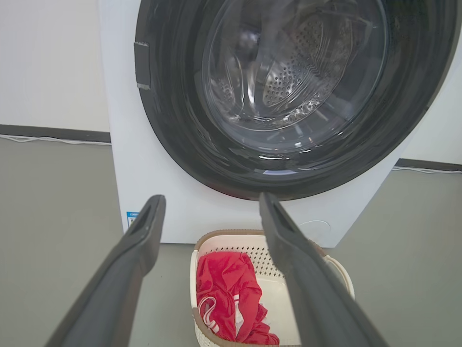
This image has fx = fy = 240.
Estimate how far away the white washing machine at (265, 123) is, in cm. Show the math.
Actual size ≈ 54.9 cm
Edge pixels: (110, 123), (417, 123)
Size in the image = 417 − 110 = 307 px
Depth = focal length × actual size ÷ size in the image = 240 × 54.9 ÷ 307 = 42.9 cm
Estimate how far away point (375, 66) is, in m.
0.385
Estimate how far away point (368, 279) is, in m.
0.646
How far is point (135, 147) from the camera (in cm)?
44.5
